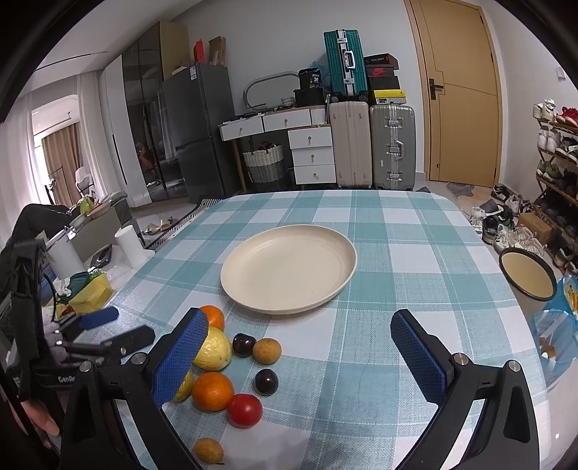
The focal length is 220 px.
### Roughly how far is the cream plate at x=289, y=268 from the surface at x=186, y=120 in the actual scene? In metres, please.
approx. 1.95 metres

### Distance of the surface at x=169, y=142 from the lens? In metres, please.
approx. 1.79 metres

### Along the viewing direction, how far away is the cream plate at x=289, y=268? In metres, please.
approx. 0.31 metres

